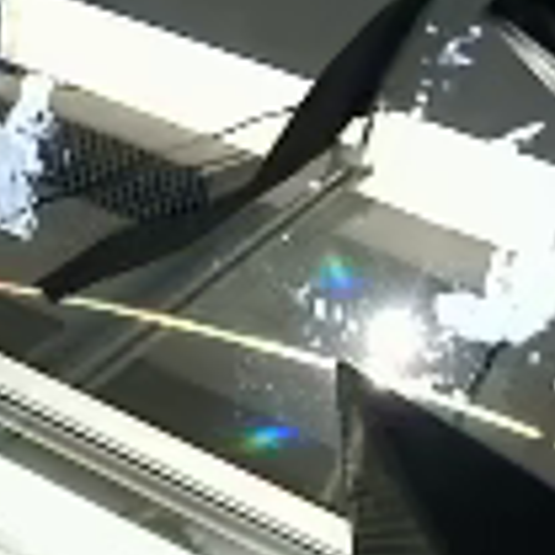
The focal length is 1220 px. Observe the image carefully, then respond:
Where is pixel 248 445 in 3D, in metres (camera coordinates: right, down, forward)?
(-0.008, 0.043, 0.316)

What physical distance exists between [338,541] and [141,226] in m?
0.09

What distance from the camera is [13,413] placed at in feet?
1.13

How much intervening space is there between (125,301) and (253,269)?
40mm

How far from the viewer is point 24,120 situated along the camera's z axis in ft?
0.99

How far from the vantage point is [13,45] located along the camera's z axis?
0.964 feet

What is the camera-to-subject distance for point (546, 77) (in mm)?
248

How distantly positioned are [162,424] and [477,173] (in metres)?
0.11

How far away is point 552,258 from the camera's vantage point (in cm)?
26.4

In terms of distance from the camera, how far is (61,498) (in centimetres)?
34.8

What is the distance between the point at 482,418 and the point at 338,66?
87 millimetres

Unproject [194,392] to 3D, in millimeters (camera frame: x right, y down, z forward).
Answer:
(-21, 30, 316)

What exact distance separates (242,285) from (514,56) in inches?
3.41

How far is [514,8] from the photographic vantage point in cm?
24.5

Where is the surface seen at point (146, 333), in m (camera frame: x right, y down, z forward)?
(-0.034, 0.015, 0.315)

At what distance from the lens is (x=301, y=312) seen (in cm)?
29.4

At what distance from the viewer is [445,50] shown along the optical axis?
254 millimetres

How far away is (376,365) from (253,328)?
0.102 feet
